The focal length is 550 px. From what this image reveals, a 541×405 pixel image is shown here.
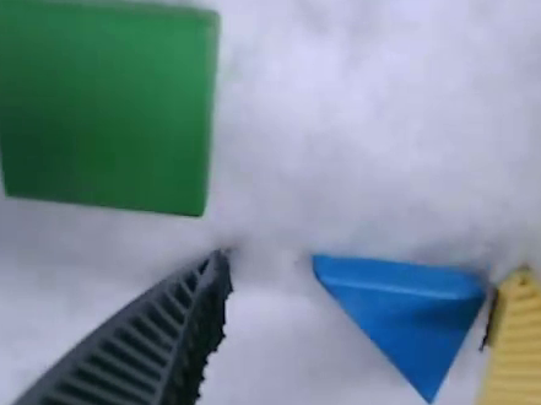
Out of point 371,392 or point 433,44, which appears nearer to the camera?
point 433,44

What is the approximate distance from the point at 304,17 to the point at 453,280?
2.41 inches

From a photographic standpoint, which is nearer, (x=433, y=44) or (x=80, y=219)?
(x=433, y=44)

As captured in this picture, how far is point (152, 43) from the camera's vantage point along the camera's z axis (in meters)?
0.08

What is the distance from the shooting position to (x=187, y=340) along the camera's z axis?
0.331ft

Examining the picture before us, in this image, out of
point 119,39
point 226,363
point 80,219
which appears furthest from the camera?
point 226,363

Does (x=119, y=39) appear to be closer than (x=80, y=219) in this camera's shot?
Yes

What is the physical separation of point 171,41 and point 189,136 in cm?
1.6

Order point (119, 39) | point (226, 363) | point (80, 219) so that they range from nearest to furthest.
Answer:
point (119, 39)
point (80, 219)
point (226, 363)

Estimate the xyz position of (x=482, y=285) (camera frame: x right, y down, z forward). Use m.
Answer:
(0.044, 0.017, 0.118)

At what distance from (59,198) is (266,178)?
38 millimetres

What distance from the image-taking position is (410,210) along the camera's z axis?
0.365 ft

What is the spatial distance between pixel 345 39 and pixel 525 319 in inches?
2.33

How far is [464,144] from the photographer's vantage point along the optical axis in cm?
10.3

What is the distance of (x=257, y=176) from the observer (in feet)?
0.35

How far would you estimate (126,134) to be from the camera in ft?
0.30

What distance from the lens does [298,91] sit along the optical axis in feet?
0.32

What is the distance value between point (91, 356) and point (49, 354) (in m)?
0.05

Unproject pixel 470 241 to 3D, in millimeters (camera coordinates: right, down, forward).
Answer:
(41, 8, 115)

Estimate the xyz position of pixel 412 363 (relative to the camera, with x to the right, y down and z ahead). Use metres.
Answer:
(0.031, 0.035, 0.124)

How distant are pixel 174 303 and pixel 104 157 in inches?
1.23

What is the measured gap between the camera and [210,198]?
11.0 cm

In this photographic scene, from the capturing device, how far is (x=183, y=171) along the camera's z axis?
9.5 centimetres
